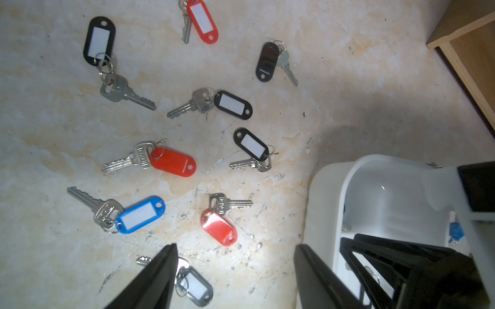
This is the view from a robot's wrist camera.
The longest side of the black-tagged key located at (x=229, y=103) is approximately 4.9 centimetres.
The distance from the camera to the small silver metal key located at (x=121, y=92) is 17.7 centimetres.
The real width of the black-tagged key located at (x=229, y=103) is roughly 2.2 centimetres.
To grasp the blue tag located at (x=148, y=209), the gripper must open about 2.2 centimetres.
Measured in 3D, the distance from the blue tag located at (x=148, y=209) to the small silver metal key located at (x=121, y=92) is 11.6 centimetres.
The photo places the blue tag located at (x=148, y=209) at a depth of 18.0 centimetres.
